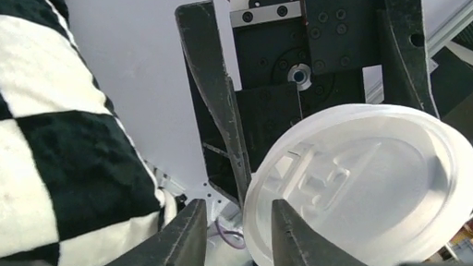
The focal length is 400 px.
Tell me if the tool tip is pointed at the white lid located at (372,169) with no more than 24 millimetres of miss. No
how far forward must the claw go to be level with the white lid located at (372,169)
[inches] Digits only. 0.6
